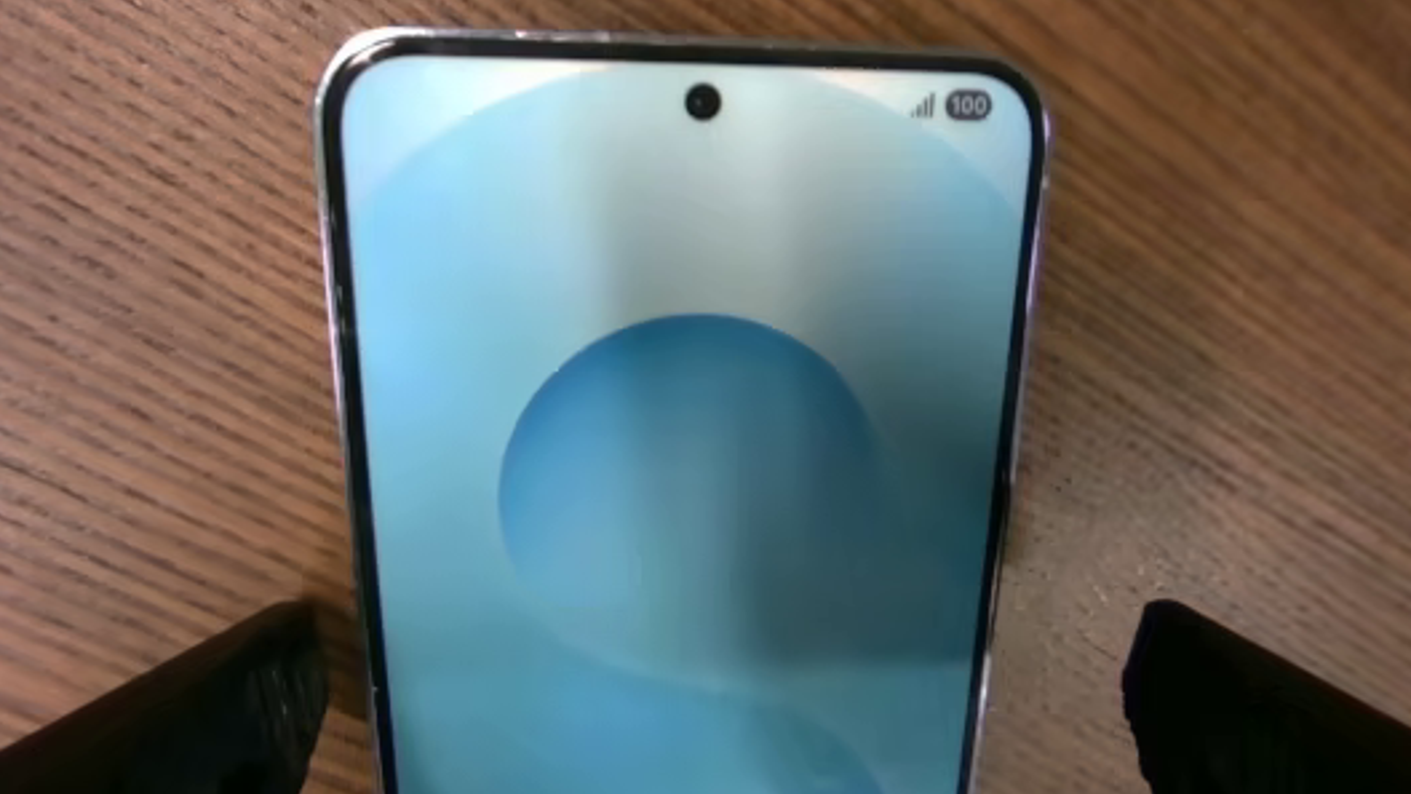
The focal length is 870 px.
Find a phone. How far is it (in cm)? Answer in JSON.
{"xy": [685, 236], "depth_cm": 8.8}
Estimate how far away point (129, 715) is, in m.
0.07
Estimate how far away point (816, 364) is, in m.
0.09
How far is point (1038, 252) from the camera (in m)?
0.10
